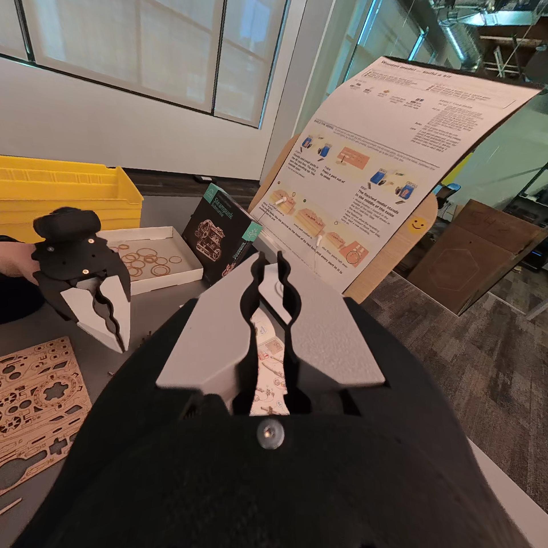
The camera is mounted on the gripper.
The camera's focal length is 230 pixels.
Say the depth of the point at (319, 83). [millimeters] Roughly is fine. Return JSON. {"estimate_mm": 2990}
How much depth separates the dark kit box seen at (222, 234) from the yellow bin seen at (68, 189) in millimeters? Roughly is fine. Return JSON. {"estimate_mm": 85}
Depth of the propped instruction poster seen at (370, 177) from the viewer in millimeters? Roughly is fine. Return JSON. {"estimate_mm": 377}
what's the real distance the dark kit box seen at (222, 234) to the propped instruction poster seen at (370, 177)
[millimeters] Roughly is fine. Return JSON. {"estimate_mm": 307}
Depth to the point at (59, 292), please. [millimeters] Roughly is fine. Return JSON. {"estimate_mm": 271}
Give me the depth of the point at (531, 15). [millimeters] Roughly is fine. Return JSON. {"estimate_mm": 2564}
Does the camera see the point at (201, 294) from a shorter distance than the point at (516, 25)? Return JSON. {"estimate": true}
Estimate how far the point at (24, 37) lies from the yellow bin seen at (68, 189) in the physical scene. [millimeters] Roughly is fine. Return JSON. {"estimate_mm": 2335}
